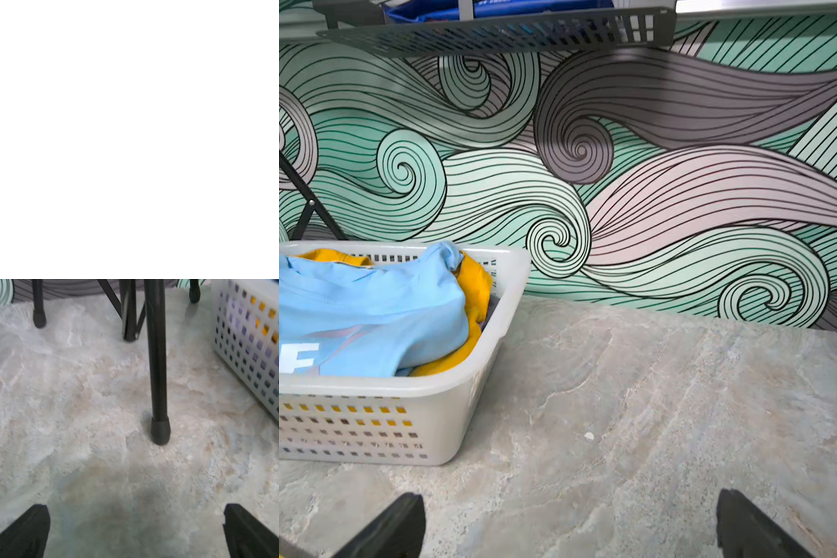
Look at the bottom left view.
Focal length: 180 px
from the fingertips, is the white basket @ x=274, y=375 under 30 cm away yes
